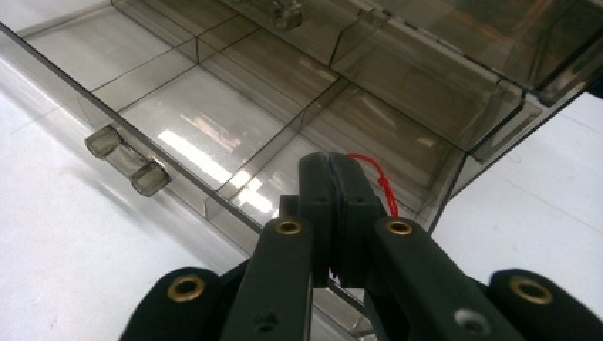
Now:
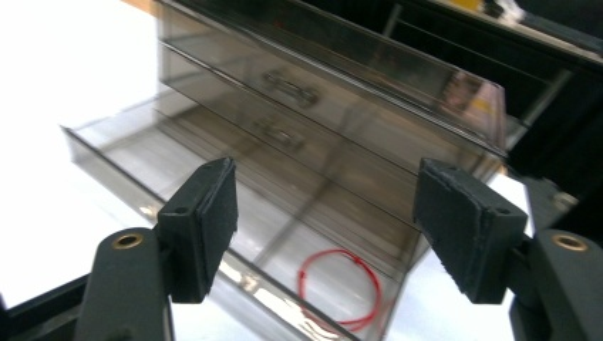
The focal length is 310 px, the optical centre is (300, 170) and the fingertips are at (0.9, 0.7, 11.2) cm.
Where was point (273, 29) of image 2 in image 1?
out of view
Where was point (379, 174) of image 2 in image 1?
[417, 72]
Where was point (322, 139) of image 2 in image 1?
[328, 10]
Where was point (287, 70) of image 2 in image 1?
out of view
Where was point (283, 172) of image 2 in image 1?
[282, 71]
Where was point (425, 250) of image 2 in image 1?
[472, 180]
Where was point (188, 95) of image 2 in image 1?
out of view
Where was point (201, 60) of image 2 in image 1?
out of view
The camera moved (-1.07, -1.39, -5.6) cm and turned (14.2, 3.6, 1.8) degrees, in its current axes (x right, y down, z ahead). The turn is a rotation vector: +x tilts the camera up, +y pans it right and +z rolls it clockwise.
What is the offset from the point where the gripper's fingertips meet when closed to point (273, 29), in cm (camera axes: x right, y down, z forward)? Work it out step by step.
Same point in image 1: out of view, so can't triangulate
Depth by eye ≈ 28.4 cm
Right of the camera = (x - centre x) × depth / focal length = (273 - 300) × 28.4 / 310 = -2.5 cm
Down from the camera = (y - centre y) × depth / focal length = (29 - 170) × 28.4 / 310 = -12.9 cm
Offset = (right, down, depth) - fingertips = (-2.5, -12.9, 28.4) - (0.9, 0.7, 11.2) = (-3.4, -13.6, 17.2) cm
Between the fingers? no
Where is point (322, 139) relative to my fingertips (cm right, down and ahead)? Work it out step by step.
Same point in image 1: (328, 10)
Lens distortion: small
Without the rotation = (328, 10) rotated by (-14.2, -3.6, -1.8) degrees = (303, 98)
Disparity in y = 98 - 139 = -41 px
Pixels from centre = 98 - 170 = -72 px
Depth = (focal length × move down - pixels from centre × move ahead) / disparity = (310 × (-1.39) - (-72) × (-5.6)) / (-41) = (-430.9 - 403.2) / (-41) = -834.1 / (-41) = 20.3 cm
Right of the camera = (x - centre x) × depth / focal length = (322 - 300) × 20.3 / 310 = 1.4 cm
Down from the camera = (y - centre y) × depth / focal length = (139 - 170) × 20.3 / 310 = -2.0 cm
Offset = (right, down, depth) - fingertips = (1.4, -2.0, 20.3) - (0.9, 0.7, 11.2) = (0.5, -2.7, 9.1) cm
Between the fingers? no
